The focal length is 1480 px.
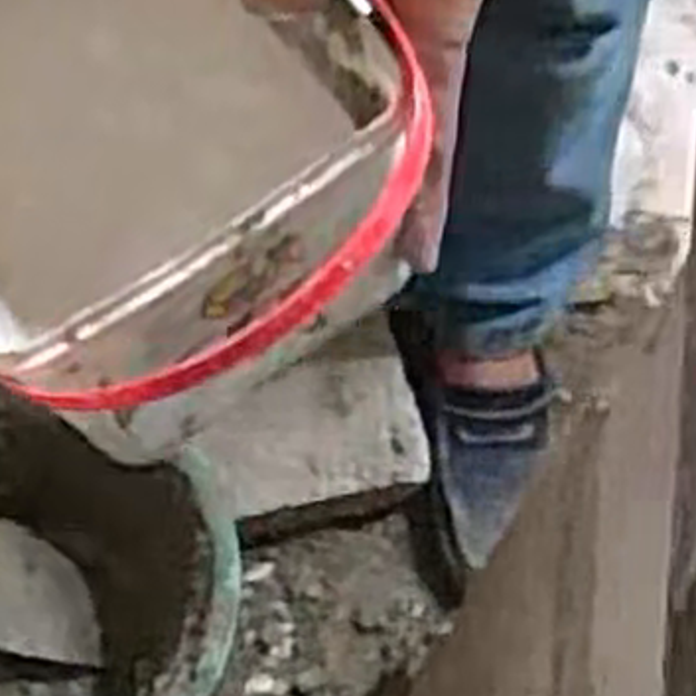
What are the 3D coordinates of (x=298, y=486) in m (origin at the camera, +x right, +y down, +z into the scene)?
(-0.035, 0.099, 1.062)

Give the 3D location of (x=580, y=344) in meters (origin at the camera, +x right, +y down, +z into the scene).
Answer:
(0.188, -0.003, 1.208)

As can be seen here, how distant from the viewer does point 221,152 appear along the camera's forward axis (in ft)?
2.030

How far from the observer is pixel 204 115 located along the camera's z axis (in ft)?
2.035

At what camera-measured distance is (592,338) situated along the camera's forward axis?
3.940ft

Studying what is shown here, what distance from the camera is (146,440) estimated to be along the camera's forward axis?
56.1cm

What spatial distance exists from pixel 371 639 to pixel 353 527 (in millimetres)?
84

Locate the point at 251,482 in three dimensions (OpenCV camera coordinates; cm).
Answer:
(-7.0, 9.7, 106.3)

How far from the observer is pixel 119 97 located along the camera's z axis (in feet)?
2.040

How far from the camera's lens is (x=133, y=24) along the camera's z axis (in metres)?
0.621

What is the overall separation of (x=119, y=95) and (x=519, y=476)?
21.28 inches

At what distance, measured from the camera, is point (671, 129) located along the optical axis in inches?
49.65

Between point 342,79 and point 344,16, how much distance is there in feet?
0.106

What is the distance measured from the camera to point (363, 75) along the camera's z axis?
1.686ft

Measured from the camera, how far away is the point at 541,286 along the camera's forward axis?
106.0cm
